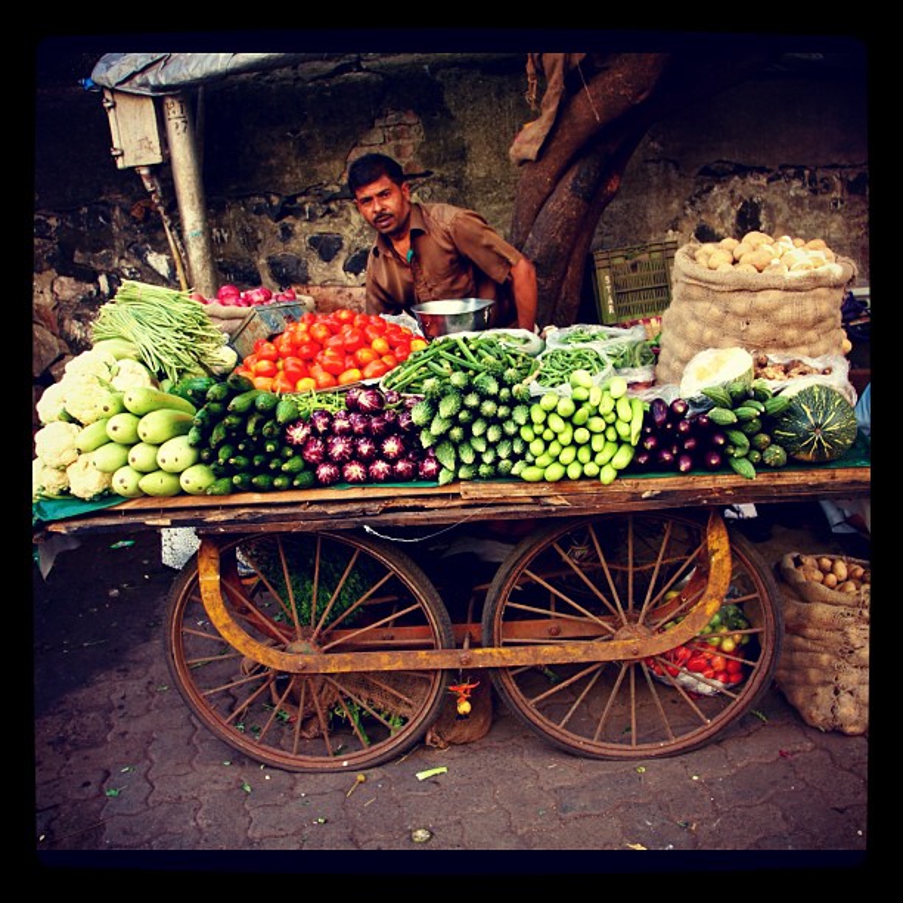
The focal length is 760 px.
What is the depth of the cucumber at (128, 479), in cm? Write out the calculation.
Edges: (126, 465), (126, 497)
Physical size ≈ 13.1 cm
Size in pixels = 497 - 465 = 32 px
Distance = focal length * physical size / size in pixels = 760 * 13.1 / 32 = 311.1 cm
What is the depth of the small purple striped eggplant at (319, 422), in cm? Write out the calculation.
Edges: (322, 409), (322, 436)
Physical size ≈ 11.2 cm
Size in pixels = 436 - 409 = 27 px
Distance = focal length * physical size / size in pixels = 760 * 11.2 / 27 = 315.3 cm
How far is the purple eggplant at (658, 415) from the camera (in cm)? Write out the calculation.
Edges: (660, 398), (657, 429)
Physical size ≈ 12.3 cm
Size in pixels = sqrt((660 - 657)^2 + (429 - 398)^2) = 31 px
Distance = focal length * physical size / size in pixels = 760 * 12.3 / 31 = 301.5 cm
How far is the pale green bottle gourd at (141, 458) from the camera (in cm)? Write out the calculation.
Edges: (142, 442), (142, 474)
Physical size ≈ 12.8 cm
Size in pixels = 474 - 442 = 32 px
Distance = focal length * physical size / size in pixels = 760 * 12.8 / 32 = 304.0 cm
